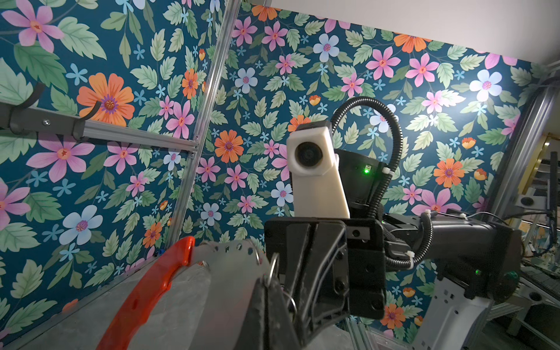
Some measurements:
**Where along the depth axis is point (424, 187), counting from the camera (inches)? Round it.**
Point (424, 187) has a depth from the camera of 26 in.

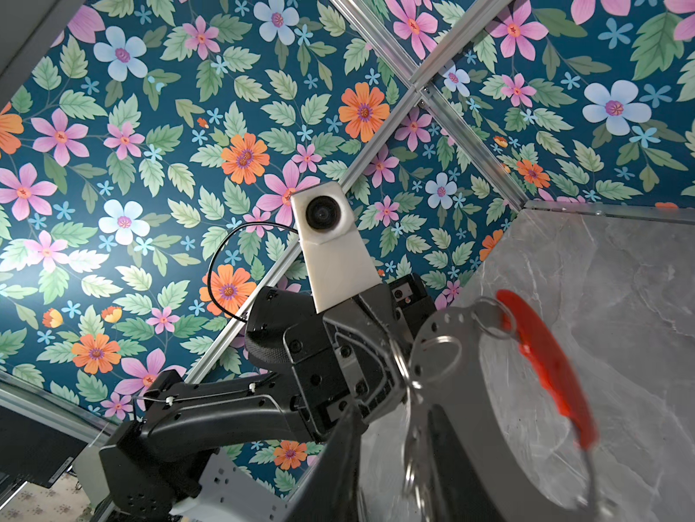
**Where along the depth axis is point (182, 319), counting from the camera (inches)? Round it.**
Point (182, 319) has a depth from the camera of 29 in.

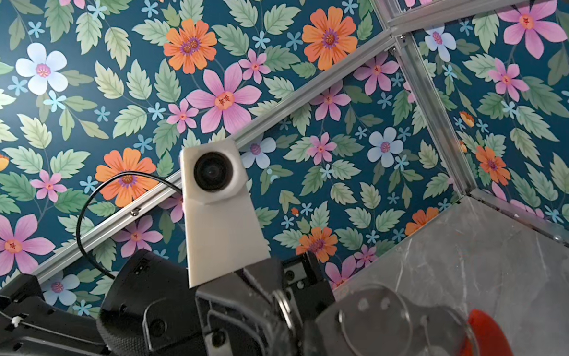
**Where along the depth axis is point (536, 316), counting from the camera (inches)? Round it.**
Point (536, 316) has a depth from the camera of 18 in.

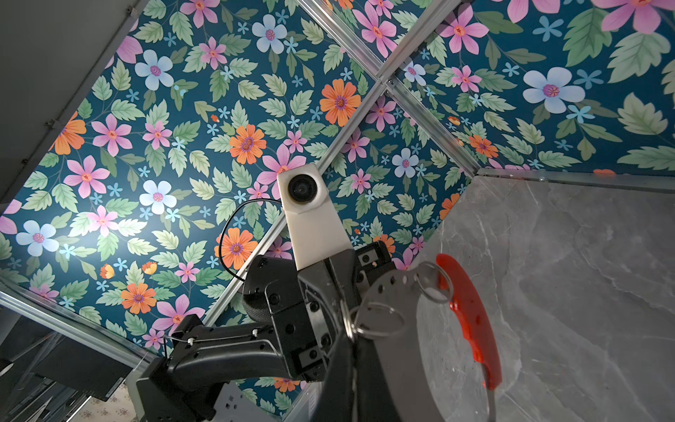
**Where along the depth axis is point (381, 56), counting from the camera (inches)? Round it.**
Point (381, 56) has a depth from the camera of 25 in.

